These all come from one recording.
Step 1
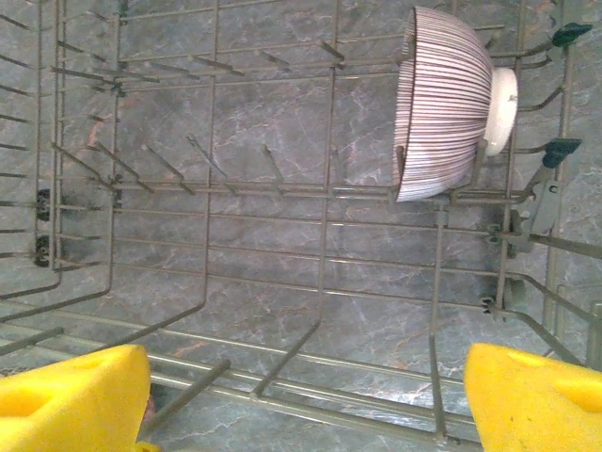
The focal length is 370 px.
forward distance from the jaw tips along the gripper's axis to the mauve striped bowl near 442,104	0.110 m
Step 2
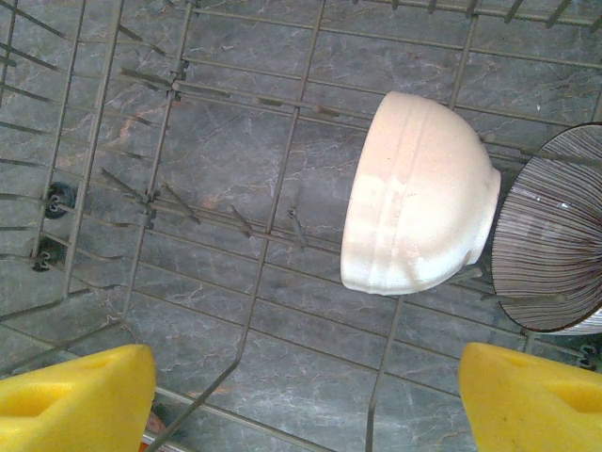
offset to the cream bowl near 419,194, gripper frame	0.049 m to the right, 0.014 m up, 0.081 m forward
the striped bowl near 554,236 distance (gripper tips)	0.209 m
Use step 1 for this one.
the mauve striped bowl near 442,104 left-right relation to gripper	right
